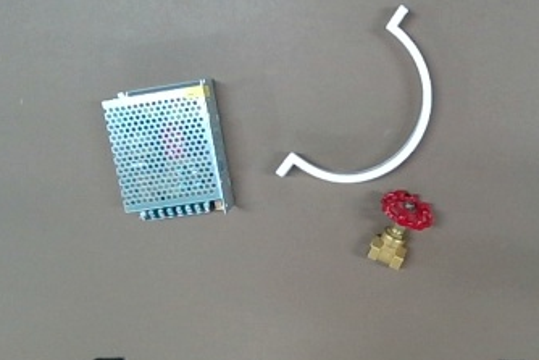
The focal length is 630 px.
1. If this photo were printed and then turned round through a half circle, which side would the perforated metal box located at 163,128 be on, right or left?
Right.
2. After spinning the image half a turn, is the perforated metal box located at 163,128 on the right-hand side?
Yes.
